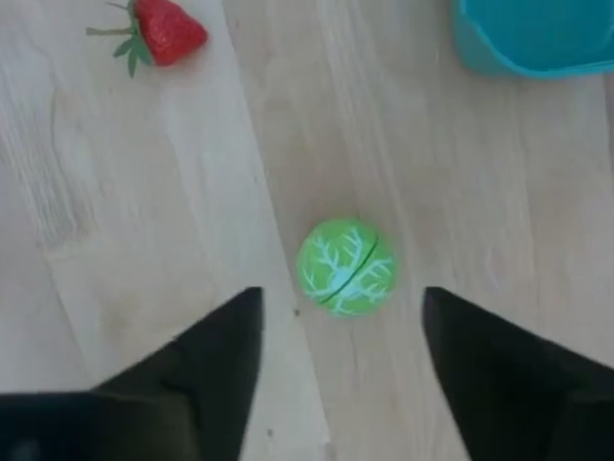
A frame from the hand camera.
Hauling the green ball located at (347, 264) over to the red strawberry located at (167, 32), which side of the green ball located at (347, 264) is the leading side, right or left? Left.
Which direction, left or right from the camera's perspective, does the teal tupperware located at (544, 39) travel if someone pushes it directly away from the green ball located at (347, 264)? Right.
In normalised coordinates running from -1 at the left edge to +1 at the right edge, is the teal tupperware located at (544, 39)'s horizontal coordinate positive or negative? Positive.
